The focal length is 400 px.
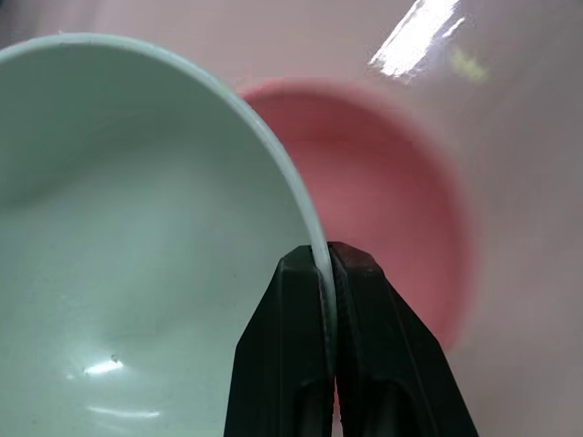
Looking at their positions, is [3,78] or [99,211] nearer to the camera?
[3,78]

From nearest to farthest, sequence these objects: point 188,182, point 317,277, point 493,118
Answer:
point 317,277
point 188,182
point 493,118

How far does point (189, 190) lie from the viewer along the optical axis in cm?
11.7

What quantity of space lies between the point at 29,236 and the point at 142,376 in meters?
0.060

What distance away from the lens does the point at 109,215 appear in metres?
0.126

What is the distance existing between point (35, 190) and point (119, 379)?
0.224ft

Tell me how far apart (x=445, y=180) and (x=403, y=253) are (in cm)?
3.7

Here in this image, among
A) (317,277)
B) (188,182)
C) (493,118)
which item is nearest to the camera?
(317,277)

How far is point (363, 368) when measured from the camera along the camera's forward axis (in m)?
0.061

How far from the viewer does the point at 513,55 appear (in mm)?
174

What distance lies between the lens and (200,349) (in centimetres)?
12.5

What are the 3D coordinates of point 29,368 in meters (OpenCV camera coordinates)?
(-0.088, 0.051, 0.130)

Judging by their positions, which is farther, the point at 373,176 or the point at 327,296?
the point at 373,176

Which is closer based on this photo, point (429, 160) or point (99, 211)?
point (99, 211)

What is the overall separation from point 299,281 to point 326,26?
0.536ft

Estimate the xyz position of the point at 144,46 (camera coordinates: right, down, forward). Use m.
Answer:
(-0.029, -0.034, 0.078)

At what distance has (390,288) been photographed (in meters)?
0.072

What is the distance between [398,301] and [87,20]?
0.847 feet

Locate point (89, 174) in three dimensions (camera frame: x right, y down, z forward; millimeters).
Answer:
(-63, -14, 123)

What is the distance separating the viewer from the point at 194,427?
123mm

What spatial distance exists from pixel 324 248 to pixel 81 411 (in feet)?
0.358

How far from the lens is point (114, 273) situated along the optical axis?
5.10 inches

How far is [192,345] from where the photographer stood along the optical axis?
12.6 cm
